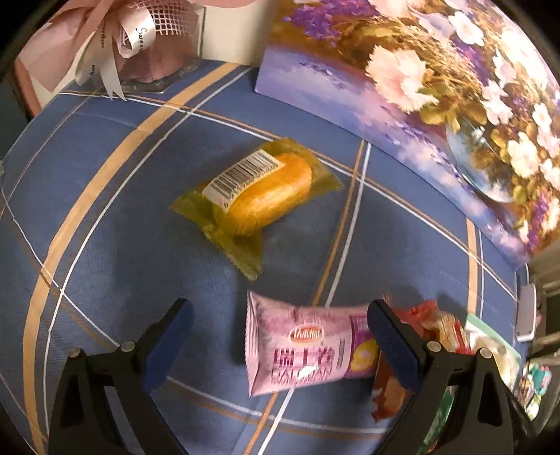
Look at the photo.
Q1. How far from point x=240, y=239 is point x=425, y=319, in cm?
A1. 15.9 cm.

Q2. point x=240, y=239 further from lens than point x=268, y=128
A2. No.

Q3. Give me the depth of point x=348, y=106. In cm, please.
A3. 20.4 cm.

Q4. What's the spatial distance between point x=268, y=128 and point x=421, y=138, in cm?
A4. 18.1 cm.

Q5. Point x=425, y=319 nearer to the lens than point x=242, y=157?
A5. Yes.

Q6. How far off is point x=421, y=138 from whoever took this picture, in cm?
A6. 19.3 cm.

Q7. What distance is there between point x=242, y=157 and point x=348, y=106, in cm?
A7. 14.0 cm.

